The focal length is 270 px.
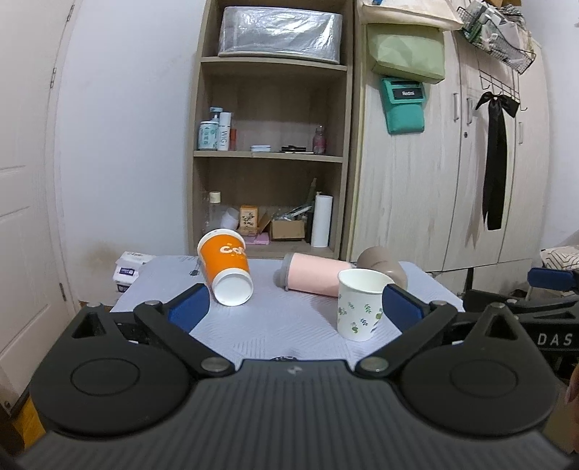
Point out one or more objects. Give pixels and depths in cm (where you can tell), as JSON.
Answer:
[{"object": "pink cup", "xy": [315, 279], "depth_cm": 41.8}, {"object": "tissue pack", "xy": [129, 269], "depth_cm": 86.2}, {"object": "orange paper cup", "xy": [226, 268], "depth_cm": 37.5}, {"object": "white leaf-print paper cup", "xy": [360, 306], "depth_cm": 29.9}, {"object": "white cloth", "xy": [275, 318], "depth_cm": 35.9}, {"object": "taupe cup", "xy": [384, 266]}]

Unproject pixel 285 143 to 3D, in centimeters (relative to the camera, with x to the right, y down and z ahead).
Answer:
(-2.6, -31.1, 103.2)

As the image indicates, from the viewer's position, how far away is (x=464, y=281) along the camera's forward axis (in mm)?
912

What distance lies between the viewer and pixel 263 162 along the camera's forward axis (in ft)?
3.376

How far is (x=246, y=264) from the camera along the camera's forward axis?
0.413m

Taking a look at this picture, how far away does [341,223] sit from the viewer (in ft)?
2.814

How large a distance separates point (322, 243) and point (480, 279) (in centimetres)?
71.4

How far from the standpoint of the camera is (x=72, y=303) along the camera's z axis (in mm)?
1076

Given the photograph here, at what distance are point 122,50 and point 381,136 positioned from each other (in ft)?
3.933

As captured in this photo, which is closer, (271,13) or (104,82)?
(271,13)

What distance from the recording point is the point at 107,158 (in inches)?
39.22

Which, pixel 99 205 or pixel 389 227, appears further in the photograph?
pixel 99 205

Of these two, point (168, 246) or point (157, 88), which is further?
point (168, 246)

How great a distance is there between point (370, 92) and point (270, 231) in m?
0.571

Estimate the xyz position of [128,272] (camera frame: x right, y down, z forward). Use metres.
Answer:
(-0.604, 0.185, 0.853)

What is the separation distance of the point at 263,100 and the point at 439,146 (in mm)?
667

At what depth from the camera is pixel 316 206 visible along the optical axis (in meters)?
0.893

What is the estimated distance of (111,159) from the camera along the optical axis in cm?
100.2
